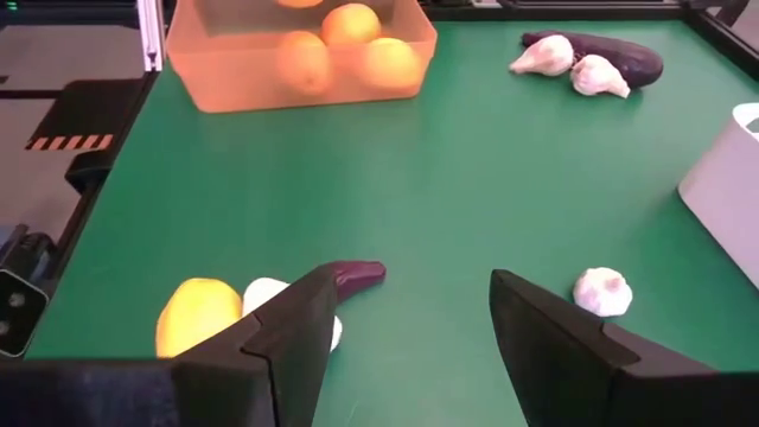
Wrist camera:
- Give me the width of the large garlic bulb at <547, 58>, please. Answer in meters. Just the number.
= 0.037
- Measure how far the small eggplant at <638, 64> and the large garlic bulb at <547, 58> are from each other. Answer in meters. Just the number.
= 0.100
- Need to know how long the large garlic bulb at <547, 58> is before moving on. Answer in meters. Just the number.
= 0.055
